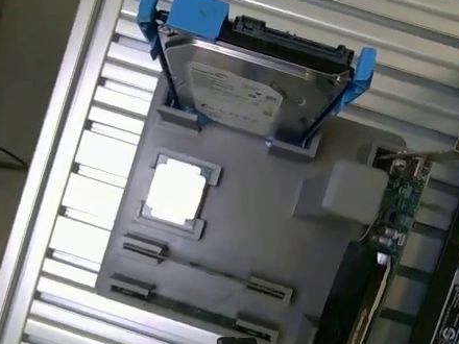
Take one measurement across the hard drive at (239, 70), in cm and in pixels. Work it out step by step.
Real size ≈ 11.0 cm
Edges: (150, 42), (345, 104)
Size in the image = √((345 - 150)² + (104 - 42)²) = 205 px
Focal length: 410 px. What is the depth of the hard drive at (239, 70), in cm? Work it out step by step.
Depth = focal length · real size / size in the image = 410 · 11.0 / 205 = 22.0 cm
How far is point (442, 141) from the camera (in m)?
0.349
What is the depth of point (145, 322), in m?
0.364
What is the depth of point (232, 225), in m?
0.350
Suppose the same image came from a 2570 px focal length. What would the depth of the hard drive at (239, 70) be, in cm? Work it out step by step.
Depth = focal length · real size / size in the image = 2570 · 11.0 / 205 = 137.9 cm
